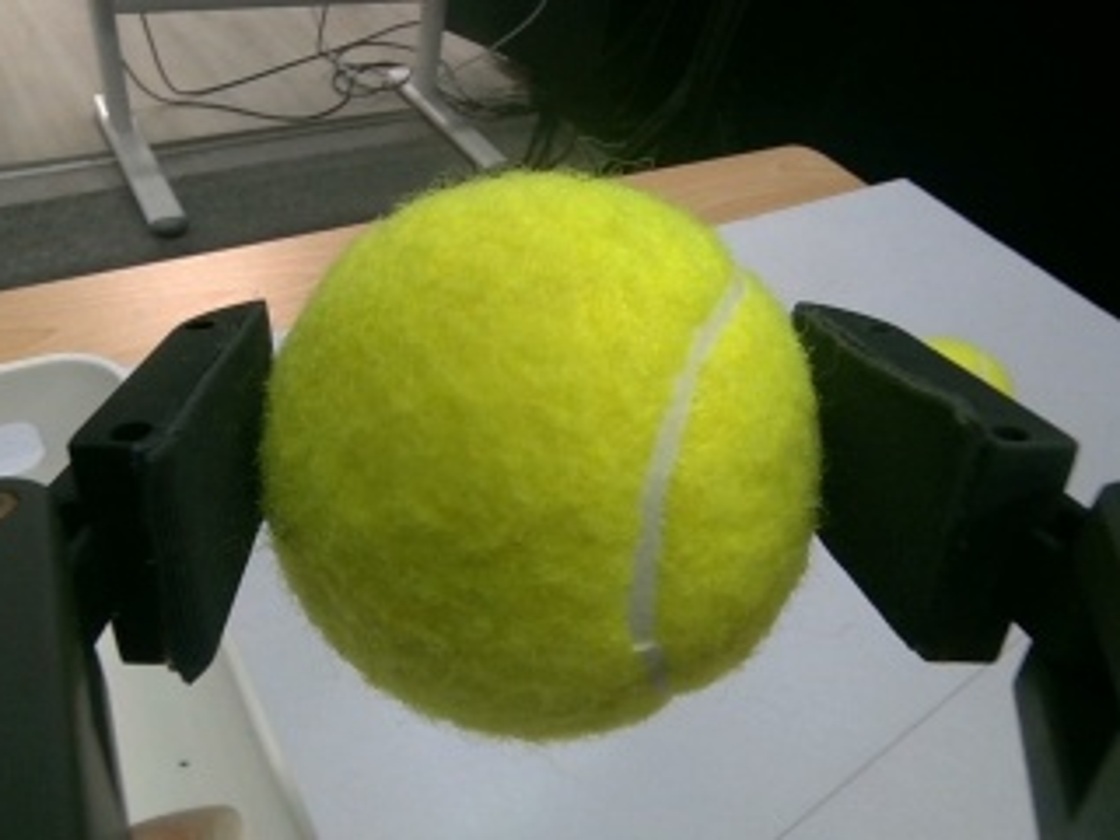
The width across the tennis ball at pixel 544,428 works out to 67 mm.
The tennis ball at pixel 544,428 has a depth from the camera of 75 mm.
